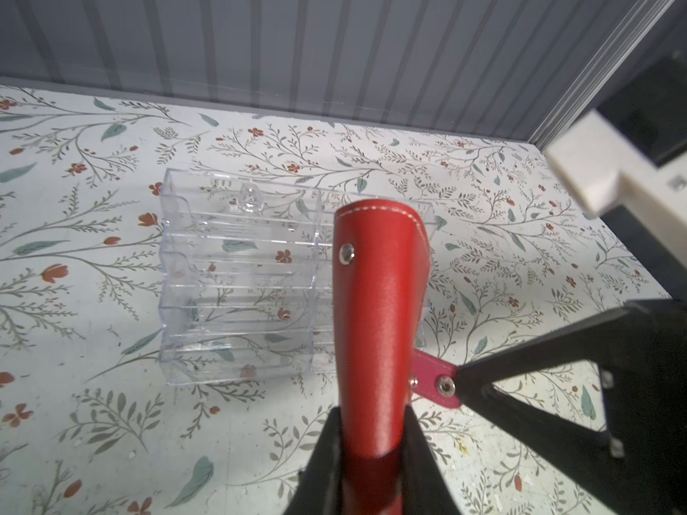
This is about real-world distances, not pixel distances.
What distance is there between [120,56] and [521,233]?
58.4 centimetres

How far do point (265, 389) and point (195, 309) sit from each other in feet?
0.282

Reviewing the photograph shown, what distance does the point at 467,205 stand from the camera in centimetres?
42.9

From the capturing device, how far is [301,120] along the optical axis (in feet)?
1.450

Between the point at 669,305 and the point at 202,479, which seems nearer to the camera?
the point at 669,305

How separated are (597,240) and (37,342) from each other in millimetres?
702

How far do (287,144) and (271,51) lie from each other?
4.98 inches

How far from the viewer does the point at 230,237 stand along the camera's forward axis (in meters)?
0.298

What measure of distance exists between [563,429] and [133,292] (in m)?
0.292

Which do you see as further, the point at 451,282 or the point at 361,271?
the point at 451,282

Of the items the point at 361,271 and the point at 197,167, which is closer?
the point at 361,271

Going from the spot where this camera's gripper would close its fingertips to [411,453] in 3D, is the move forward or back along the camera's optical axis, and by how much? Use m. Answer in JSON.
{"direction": "back", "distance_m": 0.031}

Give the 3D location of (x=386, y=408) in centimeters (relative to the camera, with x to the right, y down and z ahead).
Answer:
(1.1, 3.5, 7.1)

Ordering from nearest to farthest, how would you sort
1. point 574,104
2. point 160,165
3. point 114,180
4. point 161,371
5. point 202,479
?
point 202,479, point 161,371, point 114,180, point 160,165, point 574,104

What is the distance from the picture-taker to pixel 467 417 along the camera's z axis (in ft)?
0.821

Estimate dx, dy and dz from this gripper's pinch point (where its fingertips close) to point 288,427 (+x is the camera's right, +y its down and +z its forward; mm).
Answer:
(-48, 68, 124)

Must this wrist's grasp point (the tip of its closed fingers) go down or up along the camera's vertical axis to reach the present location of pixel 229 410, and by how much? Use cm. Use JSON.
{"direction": "down", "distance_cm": 5.4}

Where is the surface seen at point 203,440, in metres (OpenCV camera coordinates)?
(-0.094, 0.116, 0.205)

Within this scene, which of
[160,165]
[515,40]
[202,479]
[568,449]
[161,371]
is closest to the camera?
[568,449]

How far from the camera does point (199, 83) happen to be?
424mm

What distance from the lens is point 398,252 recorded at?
0.074 m

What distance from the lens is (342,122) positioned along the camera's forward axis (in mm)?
469

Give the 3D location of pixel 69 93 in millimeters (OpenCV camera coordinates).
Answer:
(-308, -174, 356)

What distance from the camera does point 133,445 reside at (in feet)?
0.645

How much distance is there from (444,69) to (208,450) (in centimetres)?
57.4

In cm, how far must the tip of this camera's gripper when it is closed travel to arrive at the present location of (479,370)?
5.5

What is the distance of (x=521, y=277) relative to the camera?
1.207 ft
